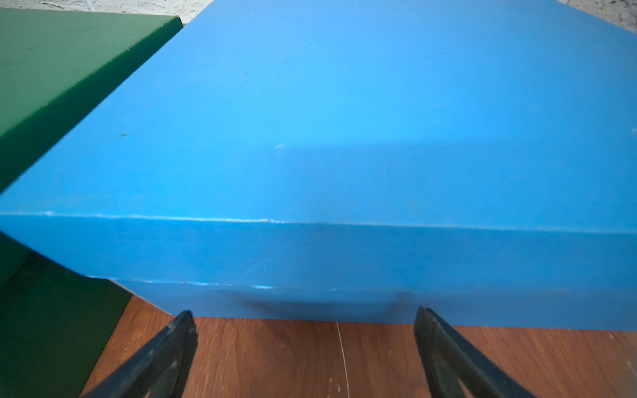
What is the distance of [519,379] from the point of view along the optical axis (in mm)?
135

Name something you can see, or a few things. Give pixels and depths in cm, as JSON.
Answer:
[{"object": "blue box", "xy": [345, 120], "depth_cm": 8.5}]

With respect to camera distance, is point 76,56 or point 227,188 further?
point 76,56

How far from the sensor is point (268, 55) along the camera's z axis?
4.80 inches

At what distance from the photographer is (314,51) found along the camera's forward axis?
123 mm

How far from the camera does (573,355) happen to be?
0.469ft

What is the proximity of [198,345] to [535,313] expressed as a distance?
186 mm

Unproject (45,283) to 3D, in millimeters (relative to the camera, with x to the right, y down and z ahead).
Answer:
(-122, 38, 104)

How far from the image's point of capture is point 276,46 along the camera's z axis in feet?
0.421

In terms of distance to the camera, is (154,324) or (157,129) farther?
(154,324)

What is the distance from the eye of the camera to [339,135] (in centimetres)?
7.9

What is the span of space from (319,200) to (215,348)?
13.2 centimetres

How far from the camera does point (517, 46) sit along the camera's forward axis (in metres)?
0.124

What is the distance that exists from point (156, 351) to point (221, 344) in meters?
0.080

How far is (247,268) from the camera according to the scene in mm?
79

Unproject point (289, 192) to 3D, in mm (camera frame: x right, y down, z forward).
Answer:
(-5, -1, 65)

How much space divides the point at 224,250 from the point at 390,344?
131 mm

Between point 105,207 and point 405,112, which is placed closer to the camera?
point 105,207
